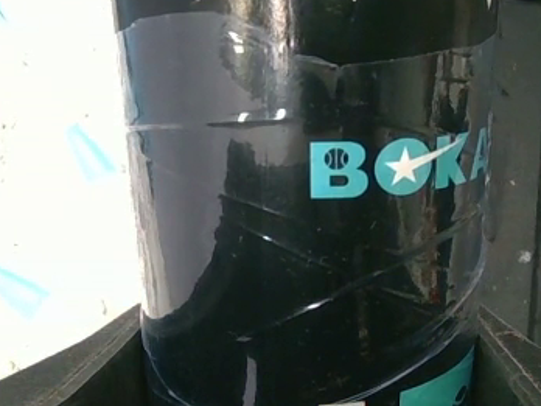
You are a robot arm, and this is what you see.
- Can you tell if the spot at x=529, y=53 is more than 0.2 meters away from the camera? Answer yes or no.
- Yes
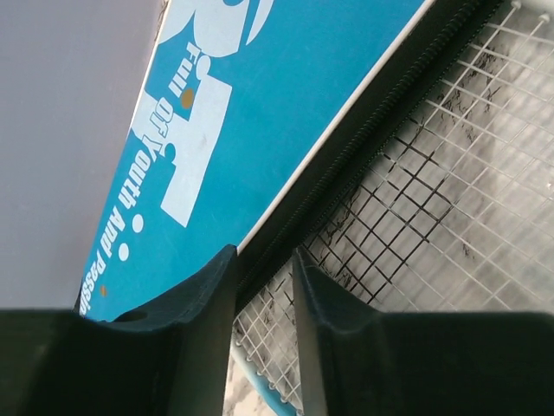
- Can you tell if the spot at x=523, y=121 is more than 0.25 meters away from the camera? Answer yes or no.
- No
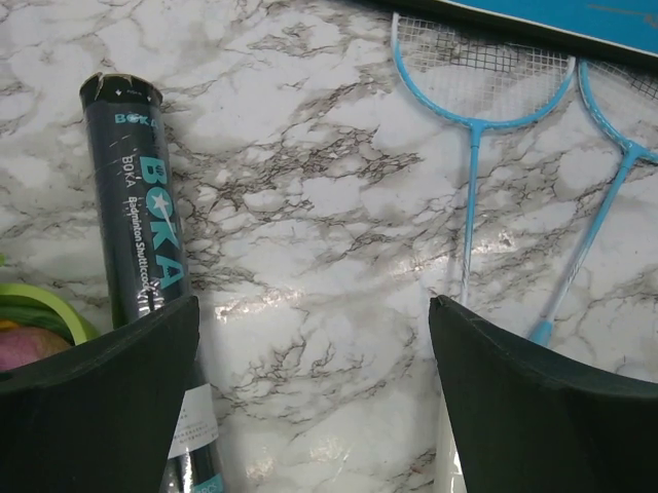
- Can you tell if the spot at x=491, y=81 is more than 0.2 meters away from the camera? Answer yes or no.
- Yes
